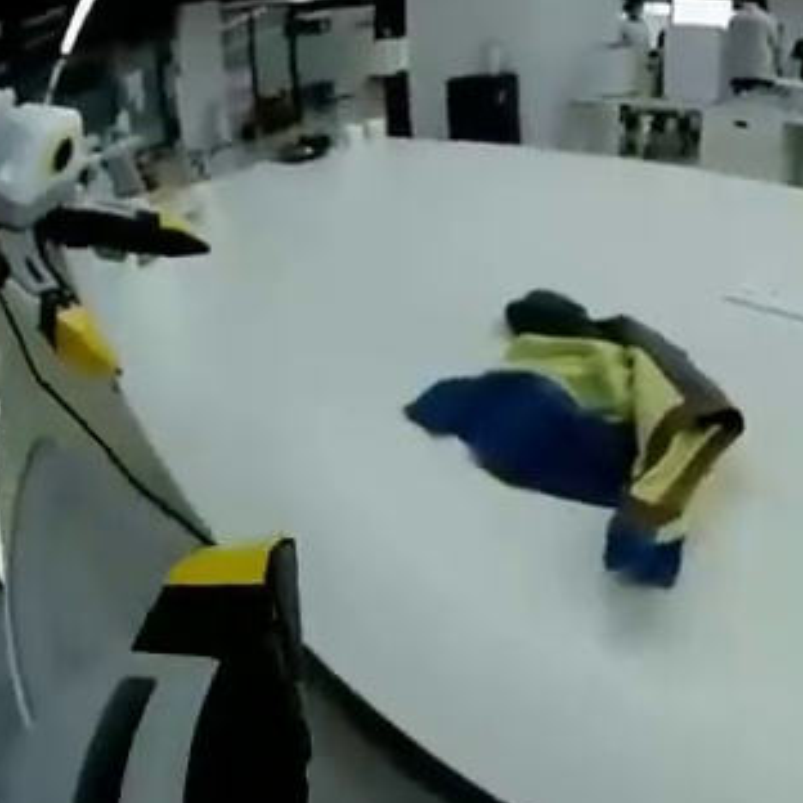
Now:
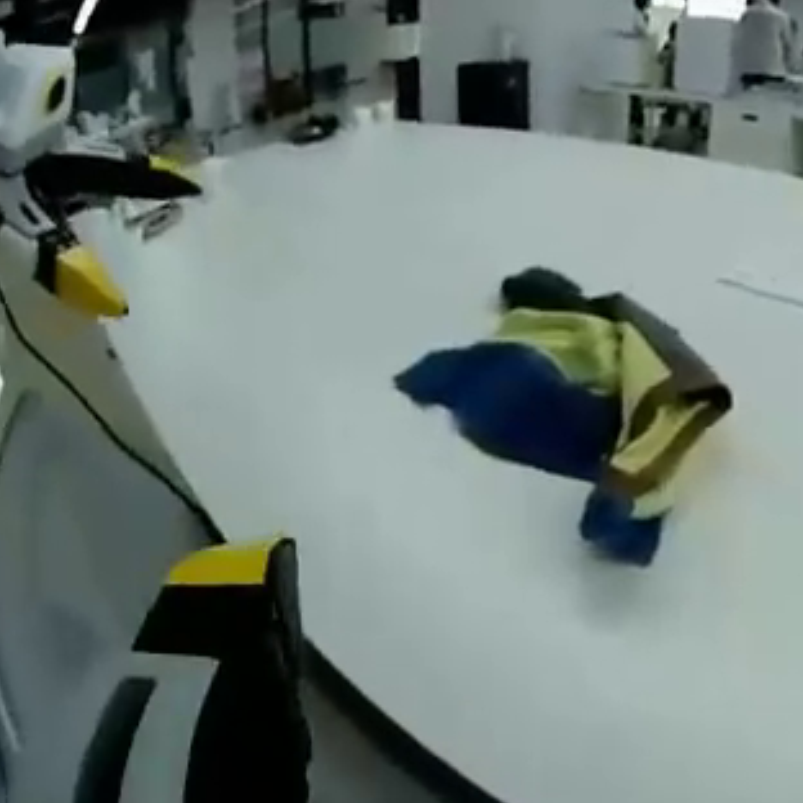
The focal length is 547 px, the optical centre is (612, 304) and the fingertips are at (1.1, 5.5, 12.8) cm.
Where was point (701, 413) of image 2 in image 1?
[715, 437]
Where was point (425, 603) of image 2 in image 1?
[452, 635]
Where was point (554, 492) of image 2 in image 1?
[575, 522]
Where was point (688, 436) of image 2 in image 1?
[703, 461]
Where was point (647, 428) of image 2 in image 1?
[663, 455]
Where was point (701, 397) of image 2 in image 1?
[714, 421]
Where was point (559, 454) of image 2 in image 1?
[578, 482]
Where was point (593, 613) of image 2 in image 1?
[614, 638]
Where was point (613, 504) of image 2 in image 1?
[636, 533]
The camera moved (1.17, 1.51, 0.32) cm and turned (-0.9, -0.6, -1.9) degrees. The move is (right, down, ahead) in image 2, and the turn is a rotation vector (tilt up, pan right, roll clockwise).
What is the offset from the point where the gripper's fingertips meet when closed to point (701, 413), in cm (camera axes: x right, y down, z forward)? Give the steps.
In image 1: (715, 437)
Lens distortion: too large to triangulate
Depth by eye ≈ 37.2 cm
Right of the camera ≈ 6.2 cm
Down from the camera ≈ 7.5 cm
Offset = (right, down, depth) - fingertips = (6.2, 7.5, 37.2) - (1.1, 5.5, 12.8) = (5.1, 2.0, 24.4) cm
Between the fingers? no
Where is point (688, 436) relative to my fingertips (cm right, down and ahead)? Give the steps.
In image 1: (703, 461)
Lens distortion: too large to triangulate
Depth by eye ≈ 35.7 cm
Right of the camera ≈ 5.1 cm
Down from the camera ≈ 8.8 cm
Offset = (right, down, depth) - fingertips = (5.1, 8.8, 35.7) - (1.1, 5.5, 12.8) = (4.0, 3.3, 22.9) cm
Between the fingers? no
